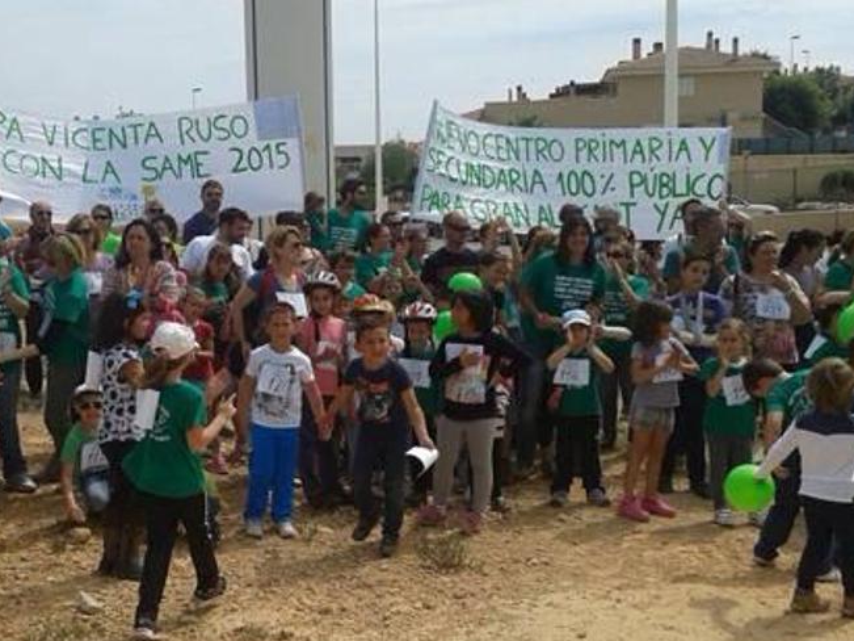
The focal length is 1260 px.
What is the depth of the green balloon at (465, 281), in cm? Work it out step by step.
Edge pixels: (446, 284), (482, 282)
Physical size ≈ 23.4 cm
Apparent size = √((482 − 446)² + (284 − 282)²) = 36 px
Depth = focal length × physical size ÷ apparent size = 1260 × 23.4 ÷ 36 = 819.0 cm
